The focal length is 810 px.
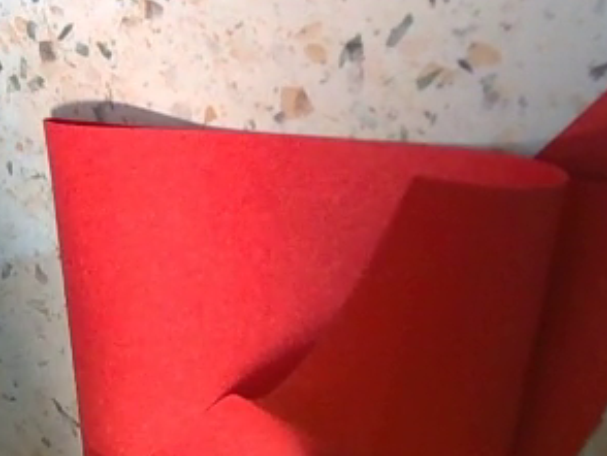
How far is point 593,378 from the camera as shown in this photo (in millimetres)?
69

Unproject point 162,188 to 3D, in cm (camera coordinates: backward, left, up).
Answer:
(-9.3, 1.6, 0.4)

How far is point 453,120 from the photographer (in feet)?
0.235

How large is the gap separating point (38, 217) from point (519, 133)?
7.3cm

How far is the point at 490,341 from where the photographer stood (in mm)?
71

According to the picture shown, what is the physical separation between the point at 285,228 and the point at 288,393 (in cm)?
1.8

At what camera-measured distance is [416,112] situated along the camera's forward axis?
74 millimetres

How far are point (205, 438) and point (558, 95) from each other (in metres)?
0.059

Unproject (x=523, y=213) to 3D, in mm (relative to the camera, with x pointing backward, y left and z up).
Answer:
(-66, -18, 1)

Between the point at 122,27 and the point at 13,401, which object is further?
the point at 13,401

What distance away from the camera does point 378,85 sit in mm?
76

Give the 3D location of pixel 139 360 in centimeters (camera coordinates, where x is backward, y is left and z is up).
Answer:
(-10.2, 2.1, -1.7)

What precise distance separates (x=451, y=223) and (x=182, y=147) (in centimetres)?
3.4

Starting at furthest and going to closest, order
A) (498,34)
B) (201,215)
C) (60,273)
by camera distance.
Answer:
(60,273) → (201,215) → (498,34)

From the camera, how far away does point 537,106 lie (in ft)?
0.219

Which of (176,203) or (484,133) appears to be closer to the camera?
(484,133)

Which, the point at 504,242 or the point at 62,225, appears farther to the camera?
the point at 62,225

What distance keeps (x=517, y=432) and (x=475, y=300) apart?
0.045 feet

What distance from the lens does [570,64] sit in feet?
0.211

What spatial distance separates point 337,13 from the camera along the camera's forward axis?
77mm

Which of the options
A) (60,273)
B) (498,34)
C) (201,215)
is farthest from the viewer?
(60,273)

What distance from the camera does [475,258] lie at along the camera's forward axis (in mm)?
70
